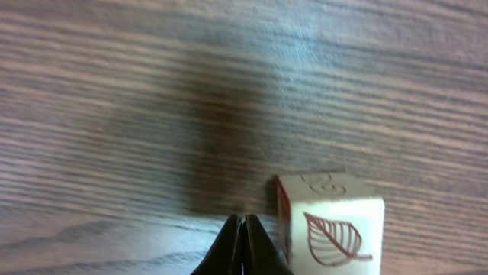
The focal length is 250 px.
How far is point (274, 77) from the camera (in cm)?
10.1
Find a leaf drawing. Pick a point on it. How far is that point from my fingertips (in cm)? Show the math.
Where the fingertips would meet: at (241, 227), depth ≈ 9.5 cm
Leaf drawing: at (334, 236), depth ≈ 8.2 cm
Forward = object depth − fingertip depth = 8.2 − 9.5 = -1.3 cm
Right of the fingertips ≈ 3.1 cm
Down from the fingertips ≈ -0.2 cm
Distance = √(forward² + right² + down²) = √((-1.3)² + 3.1² + (-0.2)²) = 3.4 cm
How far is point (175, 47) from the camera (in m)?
0.10
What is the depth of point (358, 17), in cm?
9.7
